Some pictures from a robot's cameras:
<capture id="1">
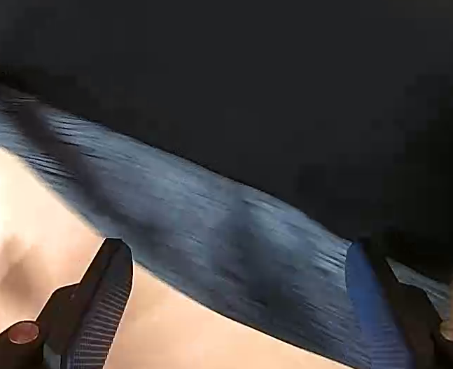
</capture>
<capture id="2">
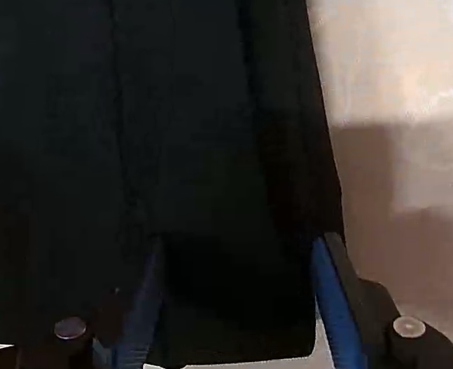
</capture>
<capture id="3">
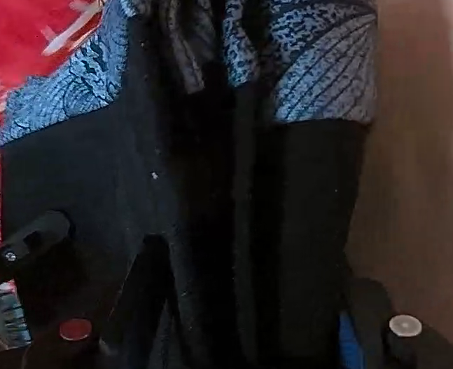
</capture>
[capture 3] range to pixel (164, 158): 103 mm
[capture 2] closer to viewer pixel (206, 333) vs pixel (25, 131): pixel (206, 333)
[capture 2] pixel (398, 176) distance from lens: 164 mm
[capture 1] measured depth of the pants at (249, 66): 173 mm
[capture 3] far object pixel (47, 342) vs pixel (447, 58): pixel (447, 58)
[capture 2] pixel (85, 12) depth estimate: 153 mm
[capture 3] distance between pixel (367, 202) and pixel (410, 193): 21 mm
